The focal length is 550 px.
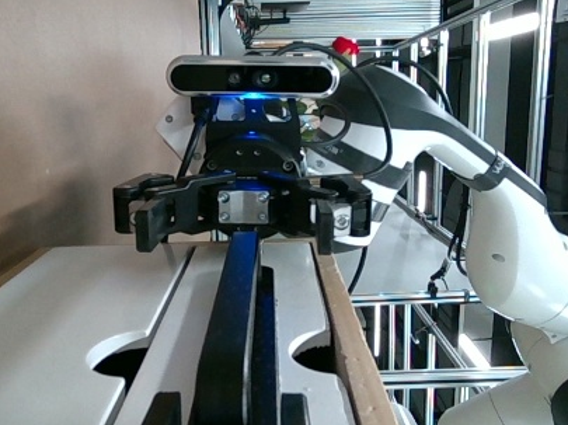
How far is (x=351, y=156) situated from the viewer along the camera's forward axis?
1.621ft

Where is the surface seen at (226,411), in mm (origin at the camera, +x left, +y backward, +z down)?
(14, -134, 50)

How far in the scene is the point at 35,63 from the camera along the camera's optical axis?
1.328 feet

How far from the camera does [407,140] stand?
0.502 metres

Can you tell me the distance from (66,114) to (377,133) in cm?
27.3

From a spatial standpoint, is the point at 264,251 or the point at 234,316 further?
the point at 264,251

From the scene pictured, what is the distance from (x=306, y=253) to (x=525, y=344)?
1.413 feet

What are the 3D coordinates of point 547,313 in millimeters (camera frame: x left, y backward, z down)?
(-262, -548, 101)

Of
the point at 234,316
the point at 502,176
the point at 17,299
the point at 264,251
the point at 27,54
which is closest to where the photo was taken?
the point at 234,316

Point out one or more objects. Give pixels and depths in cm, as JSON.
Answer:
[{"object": "handle", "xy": [230, 324], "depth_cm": 16.3}]

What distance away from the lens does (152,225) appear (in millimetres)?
286

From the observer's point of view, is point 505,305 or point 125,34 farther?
point 125,34

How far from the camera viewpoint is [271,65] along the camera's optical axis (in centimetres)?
35.3

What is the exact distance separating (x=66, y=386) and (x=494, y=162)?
454 mm

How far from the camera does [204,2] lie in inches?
66.74

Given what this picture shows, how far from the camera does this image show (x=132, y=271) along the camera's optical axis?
32.2cm

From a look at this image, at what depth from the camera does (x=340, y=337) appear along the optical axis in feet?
0.739

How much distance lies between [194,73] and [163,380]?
0.213 meters
